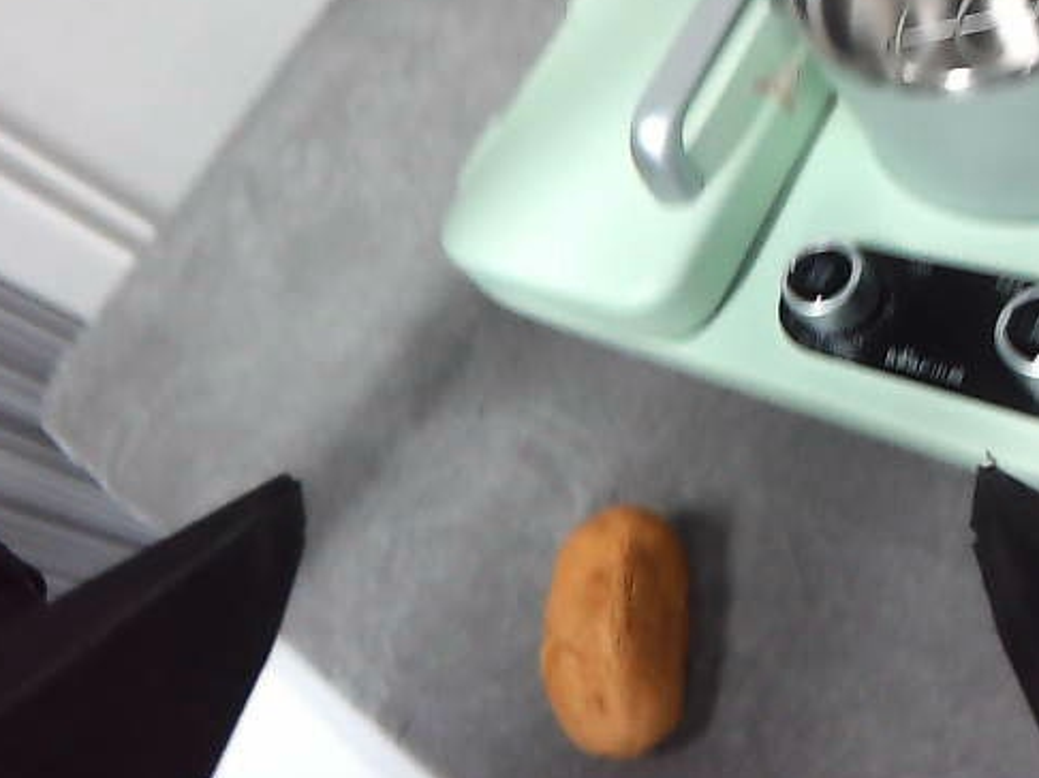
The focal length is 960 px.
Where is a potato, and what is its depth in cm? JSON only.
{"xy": [612, 659], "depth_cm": 35.9}
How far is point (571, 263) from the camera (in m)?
0.42
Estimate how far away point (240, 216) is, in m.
0.79
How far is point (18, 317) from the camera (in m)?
1.40
